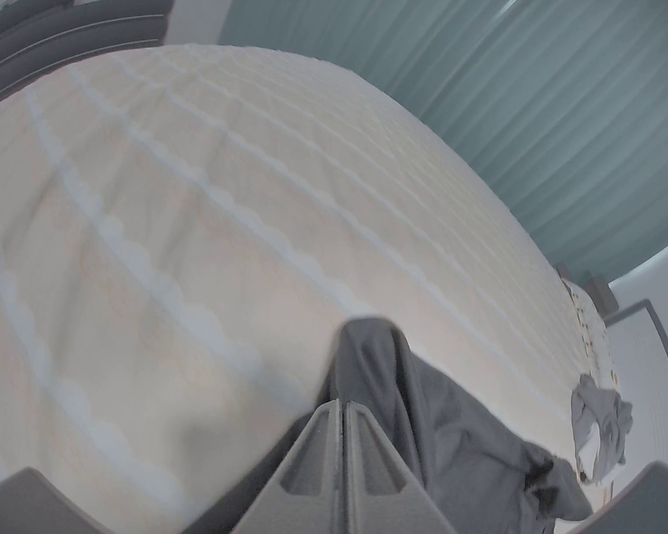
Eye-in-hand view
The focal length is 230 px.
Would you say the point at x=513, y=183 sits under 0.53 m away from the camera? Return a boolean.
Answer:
False
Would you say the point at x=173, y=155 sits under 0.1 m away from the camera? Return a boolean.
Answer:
False
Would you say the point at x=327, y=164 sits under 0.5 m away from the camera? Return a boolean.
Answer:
True
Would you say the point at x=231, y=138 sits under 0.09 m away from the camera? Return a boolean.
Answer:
False
